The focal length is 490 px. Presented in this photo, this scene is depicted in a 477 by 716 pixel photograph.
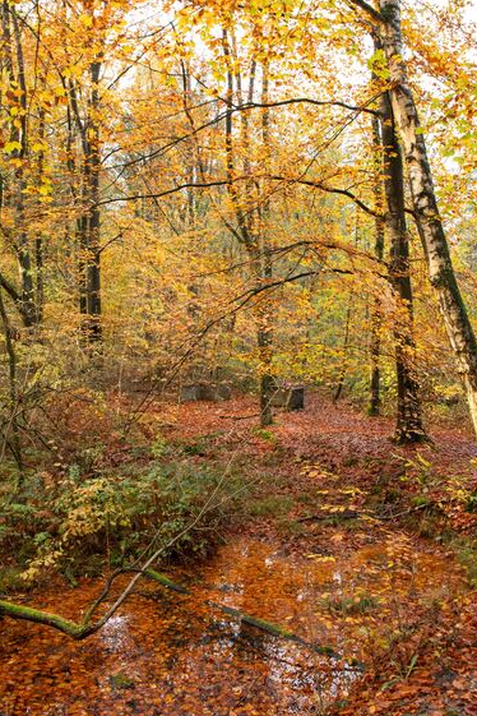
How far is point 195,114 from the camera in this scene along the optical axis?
15.7 meters

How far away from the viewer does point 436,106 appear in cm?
613

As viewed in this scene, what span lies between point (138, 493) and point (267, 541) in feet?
7.86

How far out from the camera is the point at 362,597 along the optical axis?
6315mm

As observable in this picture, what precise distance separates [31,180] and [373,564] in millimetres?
11819

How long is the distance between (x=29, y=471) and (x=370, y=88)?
9425mm

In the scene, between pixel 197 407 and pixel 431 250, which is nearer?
pixel 431 250

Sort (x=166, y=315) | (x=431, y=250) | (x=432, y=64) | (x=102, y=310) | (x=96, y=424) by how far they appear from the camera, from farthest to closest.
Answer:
(x=102, y=310)
(x=166, y=315)
(x=96, y=424)
(x=432, y=64)
(x=431, y=250)

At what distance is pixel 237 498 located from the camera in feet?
31.3

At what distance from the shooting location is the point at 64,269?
17.7m

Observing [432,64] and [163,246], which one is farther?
[163,246]

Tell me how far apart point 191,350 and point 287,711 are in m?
3.84

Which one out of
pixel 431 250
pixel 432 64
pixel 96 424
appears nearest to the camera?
pixel 431 250

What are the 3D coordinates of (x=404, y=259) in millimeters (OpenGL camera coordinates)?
(3422, 2016, -10142)

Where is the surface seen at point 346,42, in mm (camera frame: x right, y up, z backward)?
(1833, 5354, -8427)

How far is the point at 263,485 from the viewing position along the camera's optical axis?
10.3 metres

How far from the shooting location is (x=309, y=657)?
17.8ft

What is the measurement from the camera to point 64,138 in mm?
18421

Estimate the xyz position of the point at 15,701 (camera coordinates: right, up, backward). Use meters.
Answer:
(-2.18, -3.36, -4.85)

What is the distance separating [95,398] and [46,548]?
3.68 metres

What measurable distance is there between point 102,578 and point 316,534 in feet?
11.9

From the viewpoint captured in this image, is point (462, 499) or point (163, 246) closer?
point (462, 499)

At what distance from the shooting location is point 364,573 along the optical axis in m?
7.14
